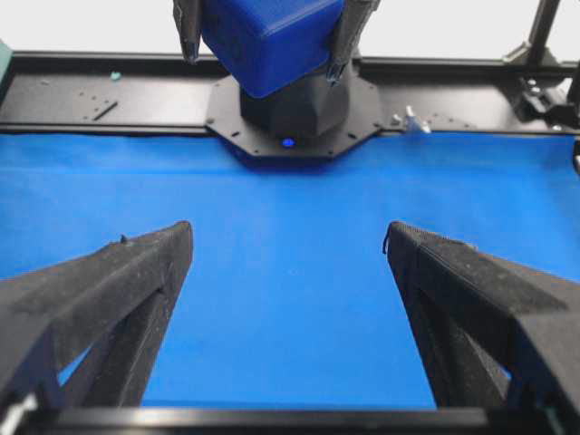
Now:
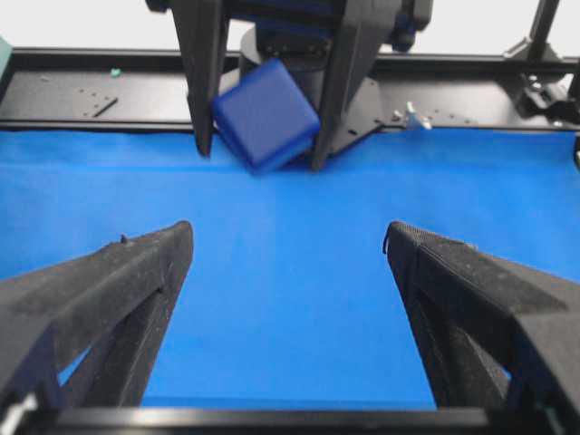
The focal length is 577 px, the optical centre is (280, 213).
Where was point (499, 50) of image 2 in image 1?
[499, 55]
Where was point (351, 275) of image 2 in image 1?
[350, 278]
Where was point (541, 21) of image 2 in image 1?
[540, 26]
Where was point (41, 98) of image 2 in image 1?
[41, 101]
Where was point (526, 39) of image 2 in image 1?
[526, 43]
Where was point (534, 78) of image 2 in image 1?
[533, 82]
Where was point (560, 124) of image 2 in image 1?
[559, 128]
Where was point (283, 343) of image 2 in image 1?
[282, 346]
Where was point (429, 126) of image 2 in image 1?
[428, 130]
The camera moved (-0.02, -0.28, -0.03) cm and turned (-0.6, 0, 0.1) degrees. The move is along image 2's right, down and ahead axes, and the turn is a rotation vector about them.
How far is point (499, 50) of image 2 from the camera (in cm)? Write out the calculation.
Match in image 1: (499, 55)
Lens distortion: small
Without the rotation = (499, 55) rotated by (0.6, 0, -0.1) degrees = (499, 48)
Disparity in y = 48 − 50 = -2 px, too small to triangulate
Estimated depth ≈ 81.7 cm
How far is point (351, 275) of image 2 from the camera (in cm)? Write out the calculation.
Match in image 1: (350, 278)
Lens distortion: small
Without the rotation = (350, 278) rotated by (0.6, 0, -0.1) degrees = (350, 272)
Disparity in y = 272 − 275 = -3 px, too small to triangulate
Estimated depth ≈ 51.3 cm
